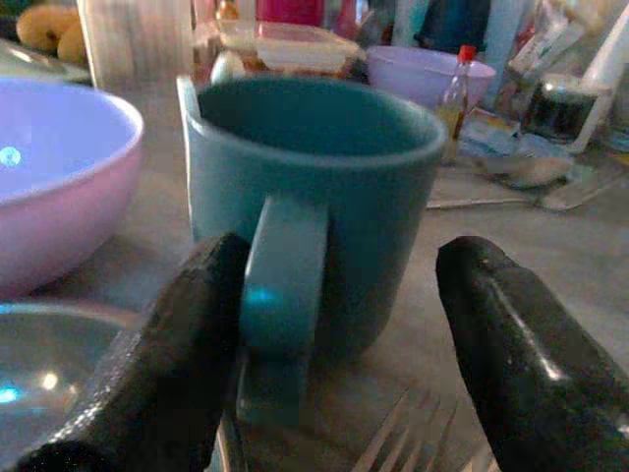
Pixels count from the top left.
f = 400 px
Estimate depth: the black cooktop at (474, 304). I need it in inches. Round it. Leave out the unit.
Not in view

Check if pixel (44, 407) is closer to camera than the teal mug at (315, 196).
No

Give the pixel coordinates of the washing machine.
Can't see any washing machine

